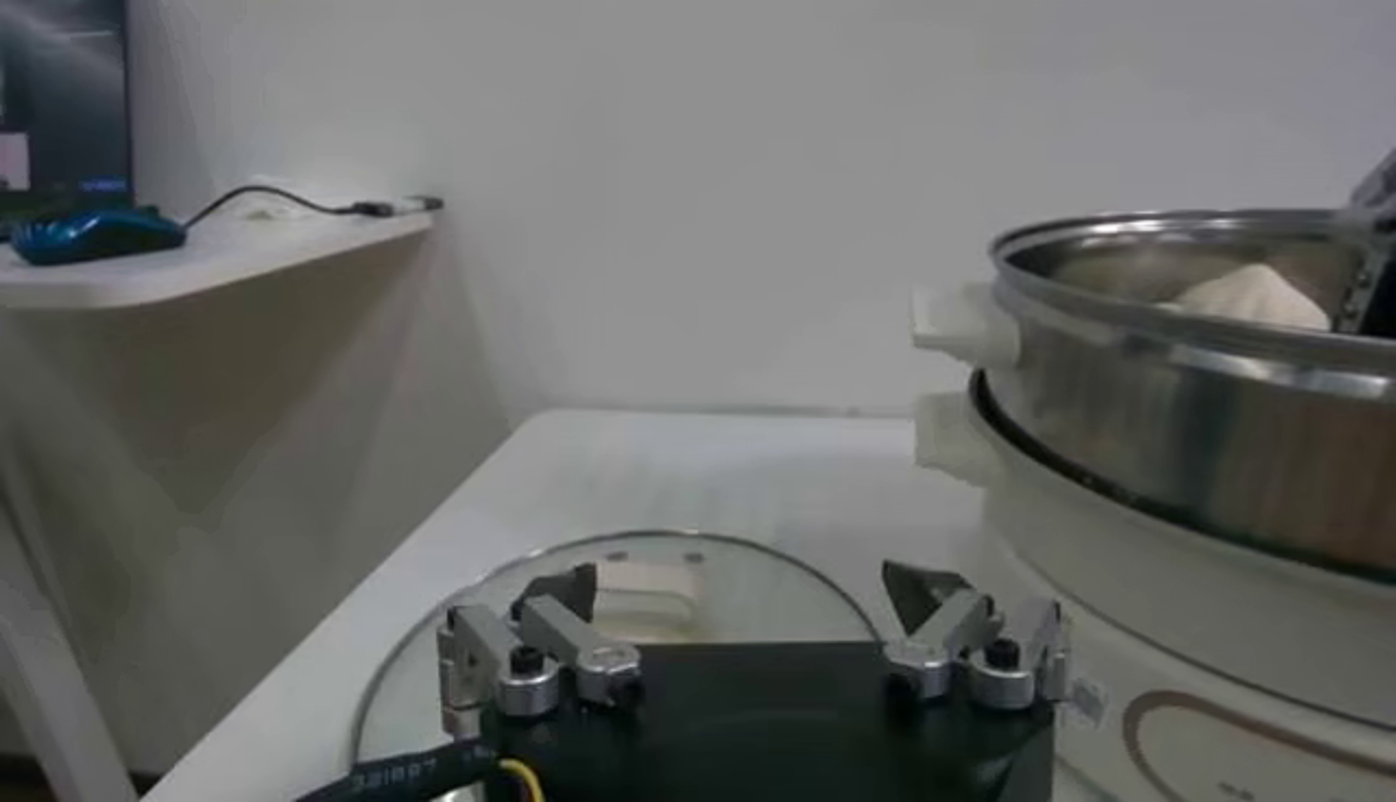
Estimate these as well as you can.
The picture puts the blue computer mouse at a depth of 483 millimetres.
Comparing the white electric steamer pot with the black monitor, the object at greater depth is the black monitor.
